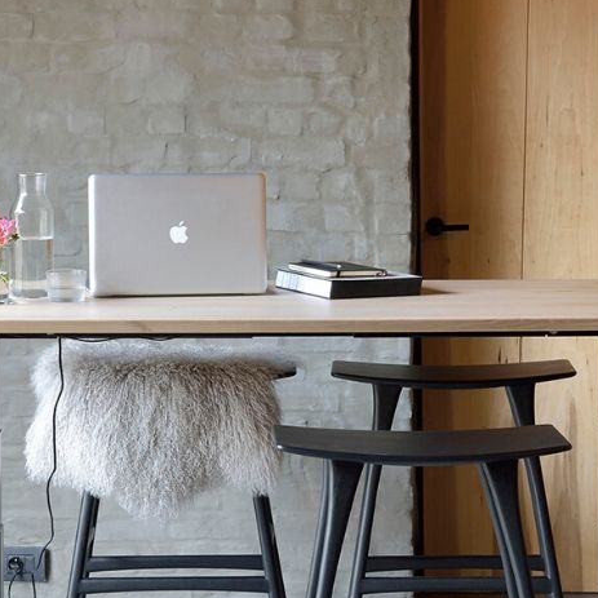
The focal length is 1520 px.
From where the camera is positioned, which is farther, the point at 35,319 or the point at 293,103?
the point at 293,103

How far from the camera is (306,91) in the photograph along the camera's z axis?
383cm

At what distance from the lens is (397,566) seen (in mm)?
3304

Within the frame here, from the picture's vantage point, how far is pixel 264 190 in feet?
9.86

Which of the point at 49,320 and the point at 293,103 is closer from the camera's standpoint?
the point at 49,320

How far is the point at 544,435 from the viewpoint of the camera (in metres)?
2.69

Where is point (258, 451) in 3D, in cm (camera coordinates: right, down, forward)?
(-8, 30, 303)

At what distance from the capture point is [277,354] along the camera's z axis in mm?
3285

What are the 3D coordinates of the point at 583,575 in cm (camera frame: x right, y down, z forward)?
(77, 75, 411)

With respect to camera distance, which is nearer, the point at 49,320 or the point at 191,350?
the point at 49,320

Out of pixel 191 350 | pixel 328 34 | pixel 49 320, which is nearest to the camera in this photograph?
pixel 49 320

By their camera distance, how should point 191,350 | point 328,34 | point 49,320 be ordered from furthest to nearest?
point 328,34 → point 191,350 → point 49,320

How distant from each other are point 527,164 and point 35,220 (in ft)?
4.95

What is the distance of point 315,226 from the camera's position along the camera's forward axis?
3845 mm

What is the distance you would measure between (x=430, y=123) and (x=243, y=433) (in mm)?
1295

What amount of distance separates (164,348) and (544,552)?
2.94 ft

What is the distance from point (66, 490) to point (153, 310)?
4.10 feet

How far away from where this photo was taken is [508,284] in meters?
3.32

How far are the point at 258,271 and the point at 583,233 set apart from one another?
4.34ft

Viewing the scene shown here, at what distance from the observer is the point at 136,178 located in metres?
2.89

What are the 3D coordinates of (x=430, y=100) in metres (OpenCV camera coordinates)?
(0.35, -0.52, 3.99)

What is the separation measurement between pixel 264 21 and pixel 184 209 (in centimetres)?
103

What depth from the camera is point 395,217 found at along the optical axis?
3.83 meters
